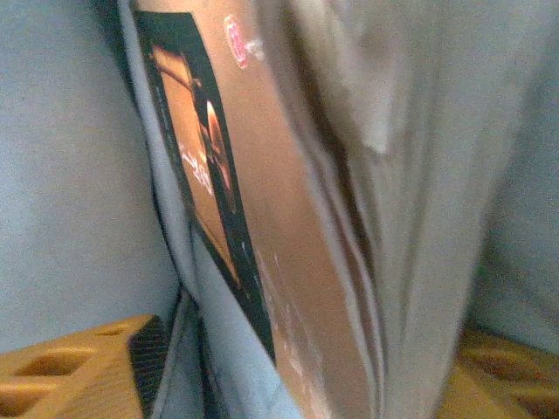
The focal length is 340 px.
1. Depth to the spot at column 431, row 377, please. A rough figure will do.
~7 centimetres
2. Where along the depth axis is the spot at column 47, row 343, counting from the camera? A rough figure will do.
~7 centimetres
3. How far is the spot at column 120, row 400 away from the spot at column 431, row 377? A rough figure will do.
~7 centimetres
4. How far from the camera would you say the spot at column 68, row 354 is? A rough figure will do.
~7 centimetres
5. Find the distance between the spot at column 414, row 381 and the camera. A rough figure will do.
~7 centimetres
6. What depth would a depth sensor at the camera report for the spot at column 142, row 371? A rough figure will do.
~9 centimetres
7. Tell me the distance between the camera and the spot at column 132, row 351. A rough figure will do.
~8 centimetres
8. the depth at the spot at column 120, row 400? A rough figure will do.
~7 centimetres
